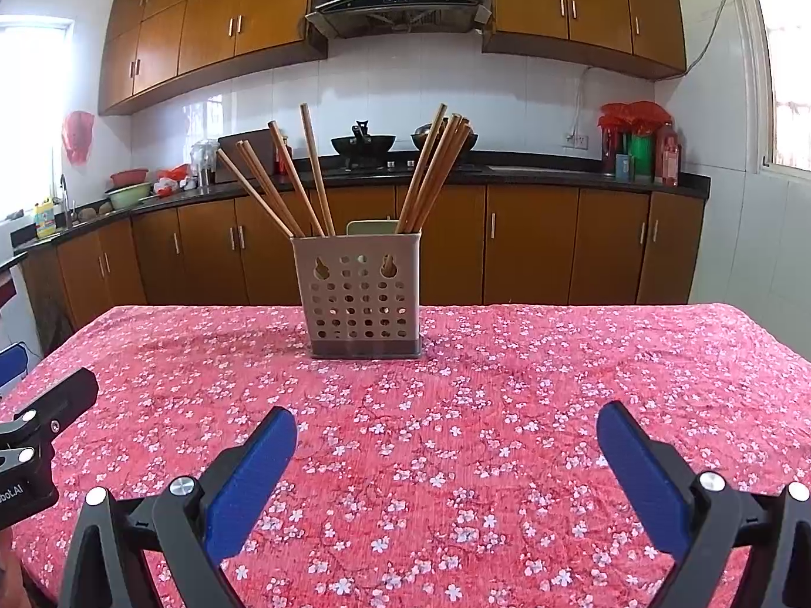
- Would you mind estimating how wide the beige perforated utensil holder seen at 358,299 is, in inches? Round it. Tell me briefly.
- roughly 5 inches
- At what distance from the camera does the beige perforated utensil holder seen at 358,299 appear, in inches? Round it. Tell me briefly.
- Estimated at 15 inches.
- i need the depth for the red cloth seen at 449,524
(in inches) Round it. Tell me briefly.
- About 8 inches.
